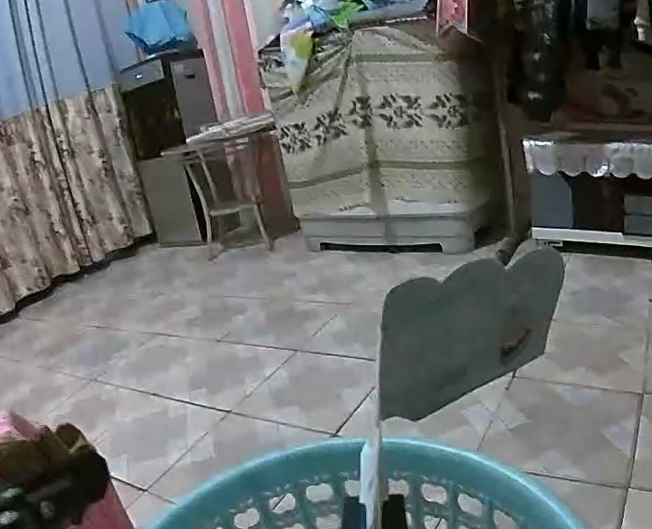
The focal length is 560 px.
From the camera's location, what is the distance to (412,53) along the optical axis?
180.6cm

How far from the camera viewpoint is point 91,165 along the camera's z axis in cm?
284.3

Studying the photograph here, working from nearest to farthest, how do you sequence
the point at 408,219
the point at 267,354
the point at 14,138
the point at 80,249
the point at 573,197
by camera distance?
the point at 267,354
the point at 573,197
the point at 408,219
the point at 14,138
the point at 80,249

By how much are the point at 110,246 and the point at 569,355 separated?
2.511 meters

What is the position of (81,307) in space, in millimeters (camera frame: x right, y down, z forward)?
(-1105, 156, 2361)

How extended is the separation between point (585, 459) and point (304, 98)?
1.635 meters

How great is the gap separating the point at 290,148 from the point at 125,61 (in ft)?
4.780

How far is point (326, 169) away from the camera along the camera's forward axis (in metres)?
2.151

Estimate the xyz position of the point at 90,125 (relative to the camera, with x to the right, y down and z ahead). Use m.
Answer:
(-1.284, -0.802, 2.817)

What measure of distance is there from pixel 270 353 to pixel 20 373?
1.035m

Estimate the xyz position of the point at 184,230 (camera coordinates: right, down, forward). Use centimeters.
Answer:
(-75.9, -20.0, 295.0)

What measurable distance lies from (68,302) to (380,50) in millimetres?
1801

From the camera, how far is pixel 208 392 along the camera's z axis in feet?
4.665

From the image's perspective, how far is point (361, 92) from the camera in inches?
76.71

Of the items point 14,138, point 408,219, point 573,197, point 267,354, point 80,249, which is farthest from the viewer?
point 80,249

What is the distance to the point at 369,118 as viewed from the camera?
1.972 m

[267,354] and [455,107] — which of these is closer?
[267,354]

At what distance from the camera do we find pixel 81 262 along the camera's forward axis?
9.307ft

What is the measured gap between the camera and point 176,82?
106.55 inches

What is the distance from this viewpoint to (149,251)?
2988mm

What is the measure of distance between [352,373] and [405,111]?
3.253 ft

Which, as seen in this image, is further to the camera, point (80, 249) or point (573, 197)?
point (80, 249)

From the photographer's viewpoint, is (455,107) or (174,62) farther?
(174,62)
